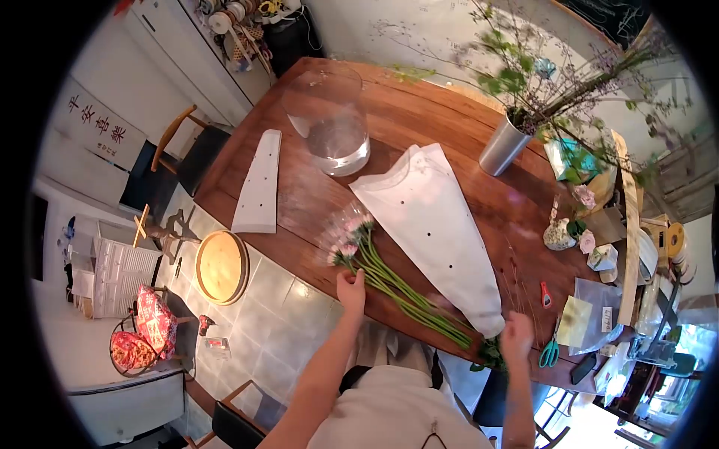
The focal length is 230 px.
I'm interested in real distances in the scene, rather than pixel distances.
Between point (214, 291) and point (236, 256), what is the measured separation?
1.371 feet

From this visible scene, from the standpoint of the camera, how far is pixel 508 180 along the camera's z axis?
670 millimetres

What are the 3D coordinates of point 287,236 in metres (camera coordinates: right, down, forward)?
(-0.290, 0.000, 0.679)

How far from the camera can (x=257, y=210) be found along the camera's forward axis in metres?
0.683

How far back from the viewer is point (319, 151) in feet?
2.218

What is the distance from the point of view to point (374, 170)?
701 millimetres

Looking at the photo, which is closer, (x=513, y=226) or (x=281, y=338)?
(x=513, y=226)

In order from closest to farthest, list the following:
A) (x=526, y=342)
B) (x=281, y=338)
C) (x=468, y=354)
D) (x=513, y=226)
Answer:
(x=526, y=342) → (x=468, y=354) → (x=513, y=226) → (x=281, y=338)

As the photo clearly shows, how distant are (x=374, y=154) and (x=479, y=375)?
133.6cm

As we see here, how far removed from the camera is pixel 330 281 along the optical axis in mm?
631

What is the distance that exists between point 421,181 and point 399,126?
0.268 m

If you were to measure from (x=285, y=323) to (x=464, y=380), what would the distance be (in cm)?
122.2

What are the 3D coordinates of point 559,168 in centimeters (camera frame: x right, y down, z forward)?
(62.3, -23.4, 59.7)

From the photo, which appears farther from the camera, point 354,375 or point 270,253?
point 270,253

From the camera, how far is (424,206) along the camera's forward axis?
1.873 ft

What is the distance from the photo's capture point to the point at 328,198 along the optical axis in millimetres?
699

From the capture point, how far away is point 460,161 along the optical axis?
0.685 meters

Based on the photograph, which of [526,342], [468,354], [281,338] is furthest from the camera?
[281,338]

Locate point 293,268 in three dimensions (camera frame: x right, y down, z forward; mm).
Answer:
(-259, 97, 658)

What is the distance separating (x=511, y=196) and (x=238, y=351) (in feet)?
6.500

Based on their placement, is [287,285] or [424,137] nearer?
[424,137]

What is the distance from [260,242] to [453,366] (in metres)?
1.283

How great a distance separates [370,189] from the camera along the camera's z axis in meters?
0.614
